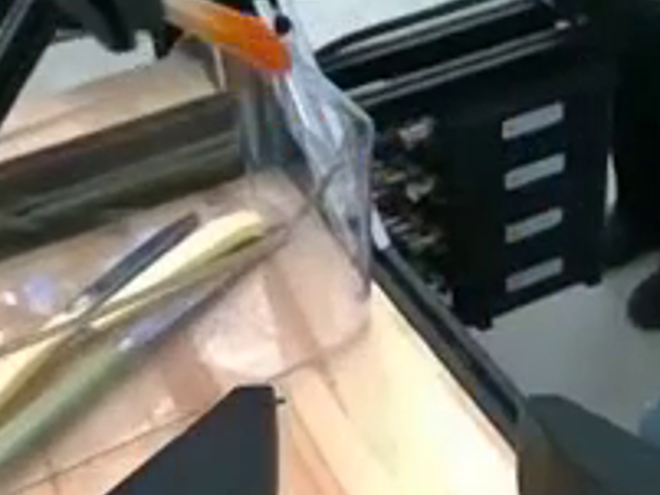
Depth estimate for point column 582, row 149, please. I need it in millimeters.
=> 728 mm.
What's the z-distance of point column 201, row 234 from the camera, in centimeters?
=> 58.1 cm.
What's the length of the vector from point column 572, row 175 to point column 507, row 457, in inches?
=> 13.1 in.
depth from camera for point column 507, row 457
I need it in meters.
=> 0.449 m.
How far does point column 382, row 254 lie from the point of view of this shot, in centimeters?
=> 56.1 cm.
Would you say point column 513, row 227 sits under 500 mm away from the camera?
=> No.
